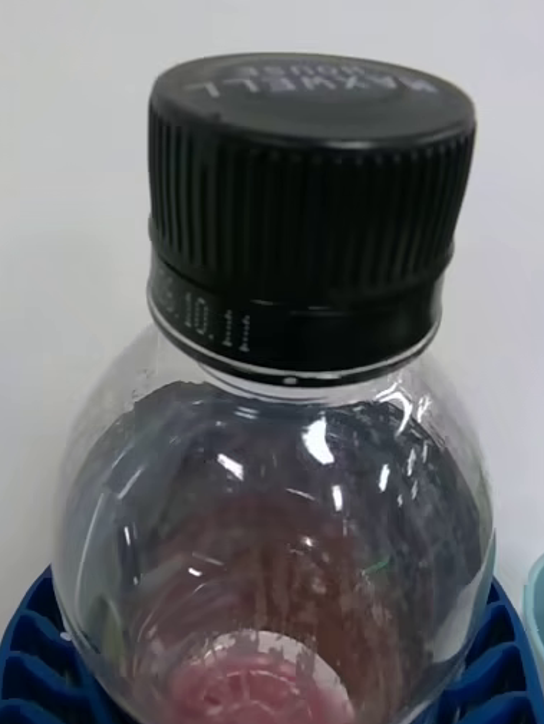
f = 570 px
Now find how far pixel (491, 253) is from pixel (513, 568). (Unit: centimeters)
I get 24 cm.
From where this photo was taken, how far away is pixel (538, 452)? (Unit: centimeters)
It's about 37 cm away.
Using depth, how far is pixel (538, 452) from pixel (531, 373)? (Unit: centimeters)
Roughly 6 cm.
